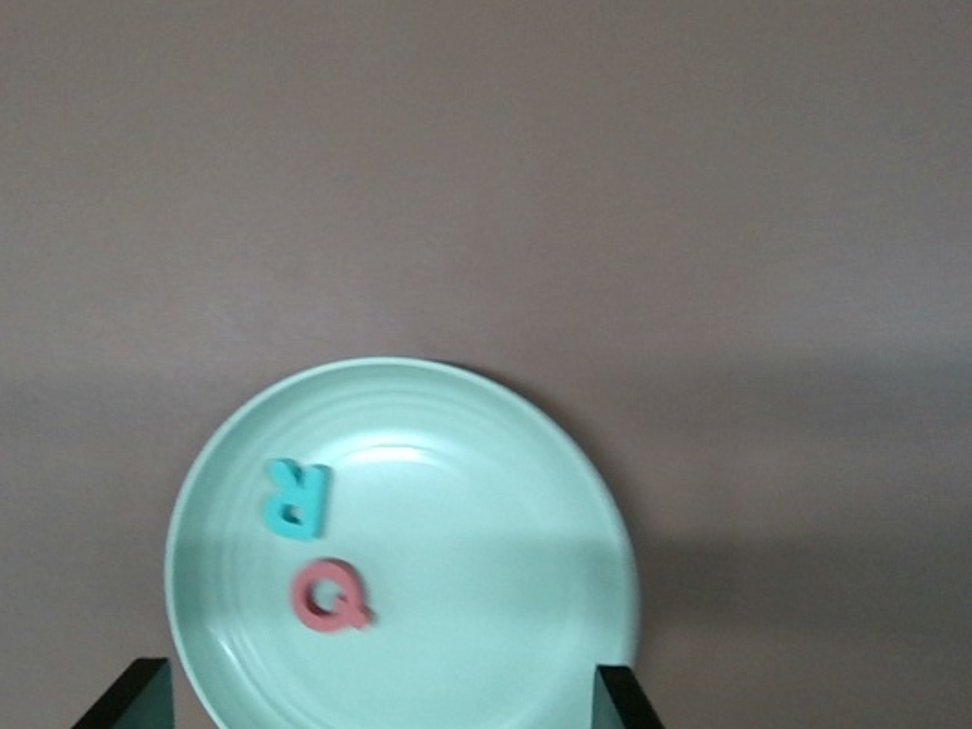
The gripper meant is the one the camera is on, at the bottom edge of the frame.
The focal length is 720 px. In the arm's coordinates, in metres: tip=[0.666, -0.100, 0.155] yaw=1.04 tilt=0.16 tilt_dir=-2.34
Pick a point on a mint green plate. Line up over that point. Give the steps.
Mint green plate: at (437, 715)
Going straight down, the gripper lands at: (460, 555)
Error right in the image: about -0.012 m
Error up in the image: about -0.072 m
Image right, in the arm's axes = (cos(yaw), sin(yaw)) = (cos(1.04), sin(1.04)) = (0.506, 0.862)
Image up, in the arm's axes = (-sin(yaw), cos(yaw)) = (-0.862, 0.506)
Move = error right * image right + error up * image up = -0.012 * (0.506, 0.862) + (-0.072) * (-0.862, 0.506) = (0.056, -0.047) m
New position = tip + move = (0.666, -0.100) + (0.056, -0.047) = (0.722, -0.147) m
Distance to move = sqrt(0.056^2 + (-0.047)^2) = 0.073 m
Lined up to begin with (within 0.02 m)? 0.073 >= 0.02, so no
